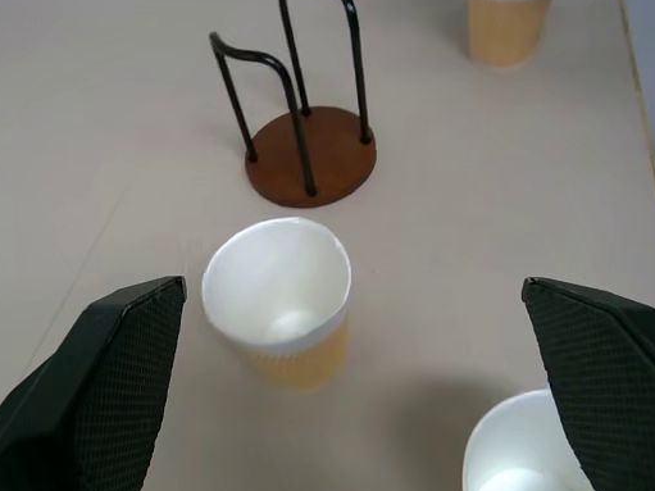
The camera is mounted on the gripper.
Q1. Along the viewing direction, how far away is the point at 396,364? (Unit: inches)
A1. approximately 11.5 in

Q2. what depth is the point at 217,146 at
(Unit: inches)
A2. approximately 16.5 in

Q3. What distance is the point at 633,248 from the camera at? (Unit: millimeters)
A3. approximately 315 mm

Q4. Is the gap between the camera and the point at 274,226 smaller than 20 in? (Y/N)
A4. Y

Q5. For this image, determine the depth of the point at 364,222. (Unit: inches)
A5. approximately 14.0 in

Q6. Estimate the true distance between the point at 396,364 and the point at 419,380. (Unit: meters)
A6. approximately 0.016 m

